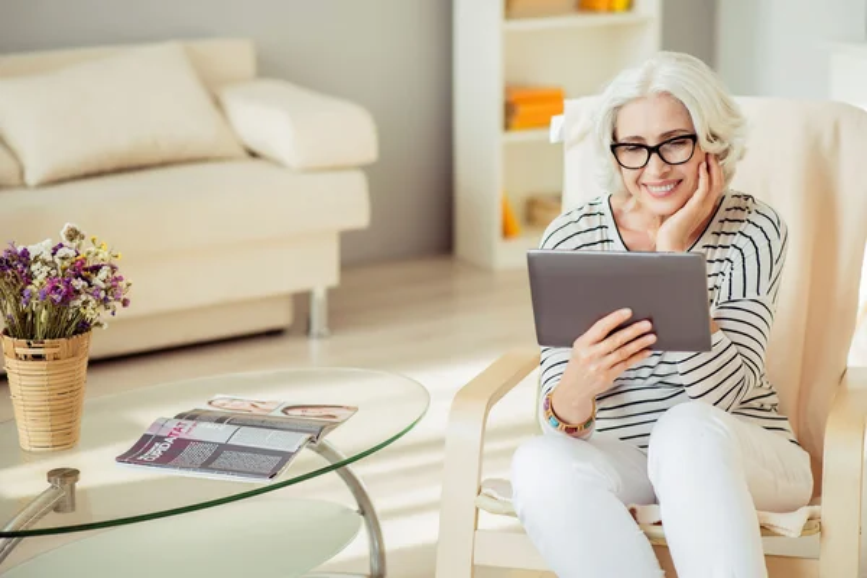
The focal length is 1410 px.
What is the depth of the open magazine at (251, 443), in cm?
215.4
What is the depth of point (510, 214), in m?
5.043
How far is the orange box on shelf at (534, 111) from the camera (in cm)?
494.9
